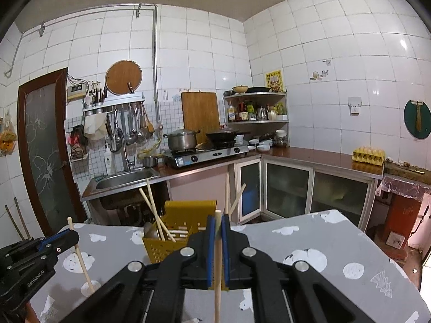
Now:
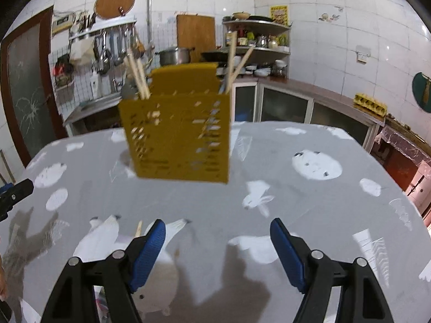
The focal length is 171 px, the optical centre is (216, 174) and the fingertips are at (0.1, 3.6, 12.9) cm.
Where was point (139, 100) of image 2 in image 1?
[158, 239]
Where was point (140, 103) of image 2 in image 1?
[159, 242]
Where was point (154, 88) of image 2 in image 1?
[168, 218]
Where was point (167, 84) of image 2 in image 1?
[178, 216]
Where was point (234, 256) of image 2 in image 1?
out of view
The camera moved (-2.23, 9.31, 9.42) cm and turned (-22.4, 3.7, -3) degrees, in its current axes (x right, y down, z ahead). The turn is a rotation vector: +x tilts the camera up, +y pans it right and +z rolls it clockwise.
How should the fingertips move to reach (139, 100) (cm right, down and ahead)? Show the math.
In image 1: (158, 239)
Lens distortion: too large to triangulate
Depth by eye ≈ 18.5 cm
Right of the camera ≈ -9.8 cm
Down from the camera ≈ -9.3 cm
From the fingertips = (right, down, depth) - fingertips = (-9.8, -9.3, 18.5) - (0.1, 3.6, 12.9) = (-9.9, -12.9, 5.6) cm
Between the fingers? no
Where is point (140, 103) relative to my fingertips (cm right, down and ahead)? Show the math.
In image 1: (159, 242)
Lens distortion: too large to triangulate
Depth by eye ≈ 18.8 cm
Right of the camera ≈ -9.8 cm
Down from the camera ≈ -9.0 cm
From the fingertips = (right, down, depth) - fingertips = (-9.8, -9.0, 18.8) - (0.1, 3.6, 12.9) = (-9.9, -12.6, 5.9) cm
Between the fingers? no
